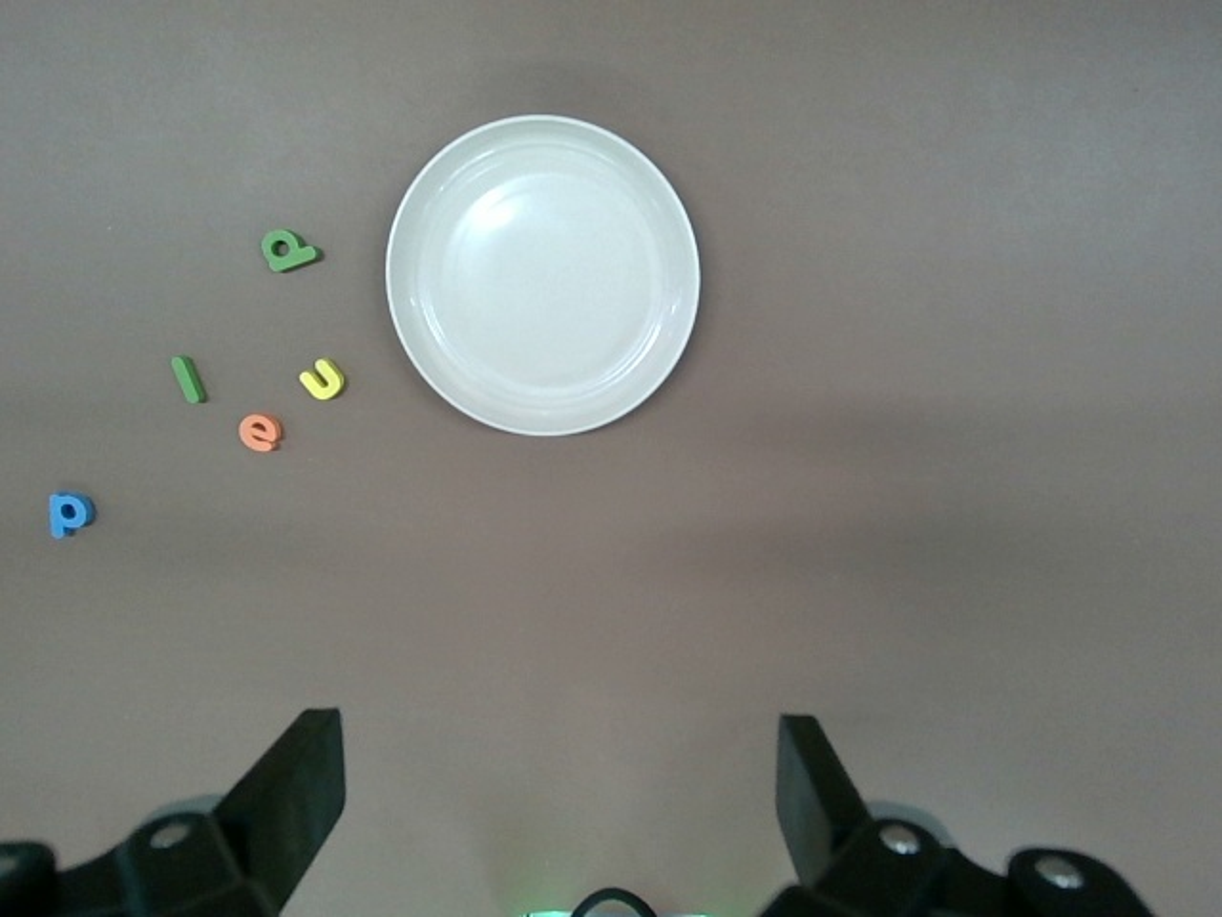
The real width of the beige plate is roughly 19.9 centimetres.
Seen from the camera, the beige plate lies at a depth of 48.8 centimetres.
